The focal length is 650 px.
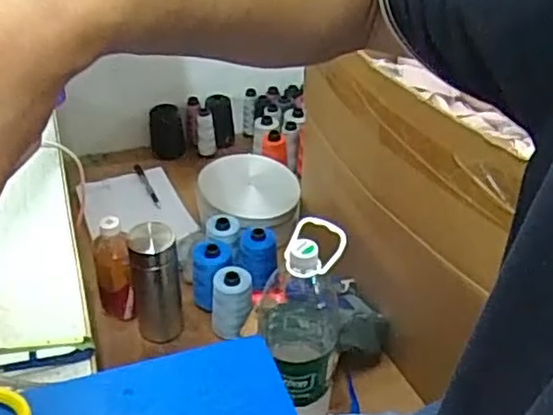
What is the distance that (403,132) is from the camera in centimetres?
77.7

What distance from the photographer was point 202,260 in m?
1.07

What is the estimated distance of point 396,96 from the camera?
2.463 feet

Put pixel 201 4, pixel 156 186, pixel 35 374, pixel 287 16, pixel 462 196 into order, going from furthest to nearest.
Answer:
pixel 156 186 > pixel 462 196 > pixel 35 374 > pixel 287 16 > pixel 201 4

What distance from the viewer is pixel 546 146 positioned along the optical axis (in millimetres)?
325

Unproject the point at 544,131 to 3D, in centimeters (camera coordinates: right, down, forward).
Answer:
(13.4, -3.8, 32.2)

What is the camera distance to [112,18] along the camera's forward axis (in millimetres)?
269

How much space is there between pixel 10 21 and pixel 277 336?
0.74m

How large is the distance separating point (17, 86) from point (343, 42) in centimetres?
20.0

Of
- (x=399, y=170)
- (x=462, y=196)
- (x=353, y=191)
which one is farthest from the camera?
(x=353, y=191)

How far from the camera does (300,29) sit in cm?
35.4

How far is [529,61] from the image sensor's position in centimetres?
30.7

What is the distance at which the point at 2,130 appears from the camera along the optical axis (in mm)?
257

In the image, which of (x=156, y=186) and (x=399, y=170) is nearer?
(x=399, y=170)

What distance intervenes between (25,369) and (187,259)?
672 mm

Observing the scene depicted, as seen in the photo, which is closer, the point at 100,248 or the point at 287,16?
the point at 287,16

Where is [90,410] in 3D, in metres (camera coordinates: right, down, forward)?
(-0.132, 0.145, 0.469)

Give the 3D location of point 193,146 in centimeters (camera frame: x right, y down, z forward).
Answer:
(-18.8, -13.7, 148.2)

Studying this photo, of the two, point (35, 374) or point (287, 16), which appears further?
point (35, 374)

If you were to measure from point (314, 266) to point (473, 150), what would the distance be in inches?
8.71

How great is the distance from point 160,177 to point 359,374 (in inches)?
24.96

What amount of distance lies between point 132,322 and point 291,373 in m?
0.37

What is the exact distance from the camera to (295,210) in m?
1.21
